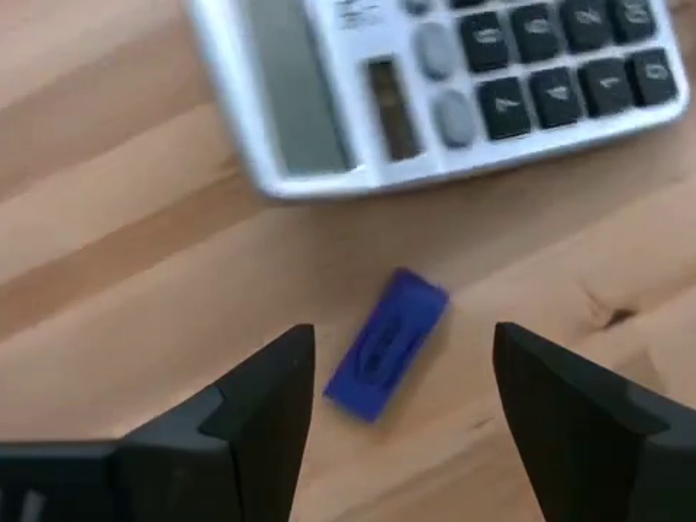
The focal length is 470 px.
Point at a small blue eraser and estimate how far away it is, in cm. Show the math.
Location: (386, 344)
Endpoints: (347, 412), (426, 281)
Size in the image = √((426 − 347)² + (412 − 281)²) = 153 px
Actual size ≈ 5.0 cm
Distance = focal length × actual size / size in the image = 470 × 5.0 / 153 = 15.4 cm
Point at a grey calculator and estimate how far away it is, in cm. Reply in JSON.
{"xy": [437, 80], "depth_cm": 13.6}
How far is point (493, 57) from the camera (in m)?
0.141
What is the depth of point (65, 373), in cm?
16.3
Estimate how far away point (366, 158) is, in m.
0.125
